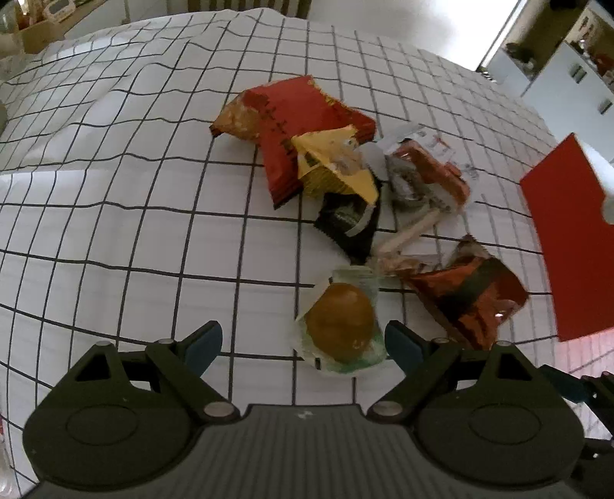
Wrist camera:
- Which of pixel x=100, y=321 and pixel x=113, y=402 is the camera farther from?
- Pixel x=100, y=321.
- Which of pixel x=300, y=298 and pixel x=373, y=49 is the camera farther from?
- Pixel x=373, y=49.
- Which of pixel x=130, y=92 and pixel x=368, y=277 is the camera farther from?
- Pixel x=130, y=92.
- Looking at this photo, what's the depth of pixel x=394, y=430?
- Around 5 cm.
